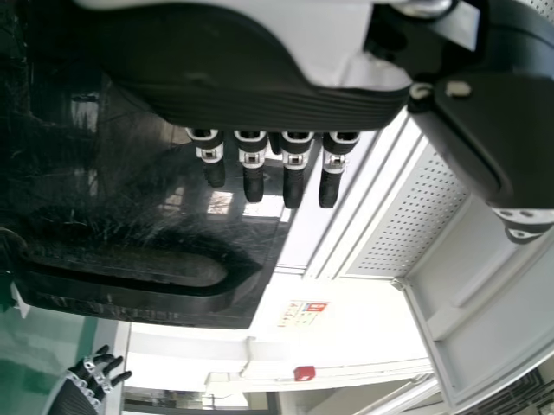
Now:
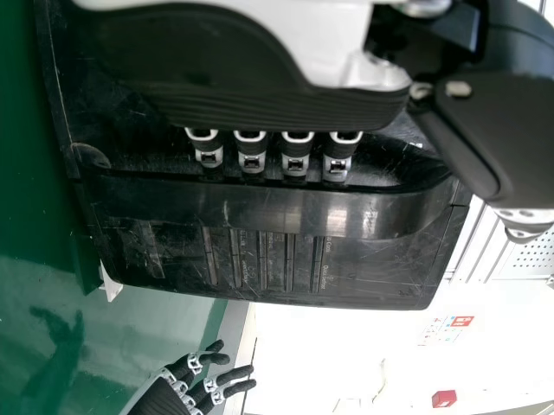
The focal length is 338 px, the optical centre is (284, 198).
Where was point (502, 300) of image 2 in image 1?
[351, 293]
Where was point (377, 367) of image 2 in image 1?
[243, 344]
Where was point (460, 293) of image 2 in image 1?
[312, 286]
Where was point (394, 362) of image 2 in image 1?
[258, 340]
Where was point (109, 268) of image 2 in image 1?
[23, 297]
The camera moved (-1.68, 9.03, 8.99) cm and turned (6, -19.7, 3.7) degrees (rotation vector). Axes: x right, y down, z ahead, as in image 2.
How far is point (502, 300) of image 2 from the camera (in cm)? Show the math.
In image 1: (351, 293)
Lens distortion: too large to triangulate
Estimated depth ≈ 66.3 cm
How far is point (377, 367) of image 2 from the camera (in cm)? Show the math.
In image 1: (243, 344)
Lens distortion: too large to triangulate
Estimated depth ≈ 79.2 cm
